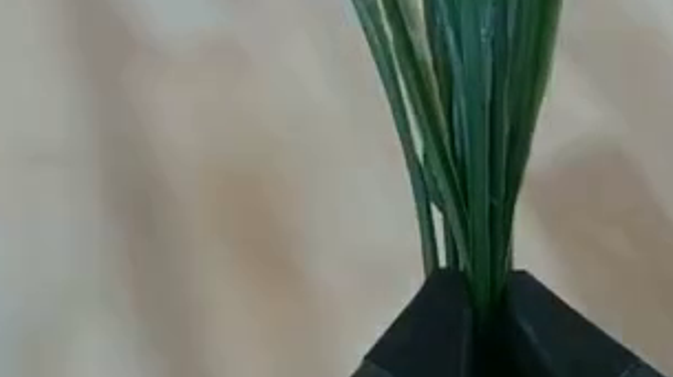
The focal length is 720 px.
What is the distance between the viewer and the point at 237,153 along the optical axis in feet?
1.063

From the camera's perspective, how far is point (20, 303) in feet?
1.064

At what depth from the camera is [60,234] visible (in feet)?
1.095

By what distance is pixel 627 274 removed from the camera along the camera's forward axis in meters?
0.250

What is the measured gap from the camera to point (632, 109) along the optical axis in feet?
0.904

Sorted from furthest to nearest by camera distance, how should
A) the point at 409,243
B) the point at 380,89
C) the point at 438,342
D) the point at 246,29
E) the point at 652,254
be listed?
the point at 246,29, the point at 380,89, the point at 409,243, the point at 652,254, the point at 438,342

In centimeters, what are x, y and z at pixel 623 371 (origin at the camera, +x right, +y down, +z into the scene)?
(2.9, 1.9, 7.0)

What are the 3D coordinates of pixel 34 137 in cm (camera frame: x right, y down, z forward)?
(-14.5, -2.5, 36.3)

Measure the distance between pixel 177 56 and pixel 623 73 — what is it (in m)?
0.209

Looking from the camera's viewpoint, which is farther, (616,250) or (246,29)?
(246,29)

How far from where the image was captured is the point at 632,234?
0.837 feet

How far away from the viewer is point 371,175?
299 mm

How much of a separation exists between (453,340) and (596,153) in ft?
0.708

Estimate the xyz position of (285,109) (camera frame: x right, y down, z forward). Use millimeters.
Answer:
(-22, -36, 326)

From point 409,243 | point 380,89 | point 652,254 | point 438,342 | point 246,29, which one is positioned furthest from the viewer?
point 246,29

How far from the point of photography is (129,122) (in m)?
0.350

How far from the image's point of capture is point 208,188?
320mm

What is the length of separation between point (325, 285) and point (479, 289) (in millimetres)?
190

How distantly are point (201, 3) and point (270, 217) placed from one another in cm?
13.0

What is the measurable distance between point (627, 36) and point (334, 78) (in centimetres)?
12.9

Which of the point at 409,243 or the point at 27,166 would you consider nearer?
the point at 409,243

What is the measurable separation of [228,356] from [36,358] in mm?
86

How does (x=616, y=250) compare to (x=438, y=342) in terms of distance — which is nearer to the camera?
(x=438, y=342)
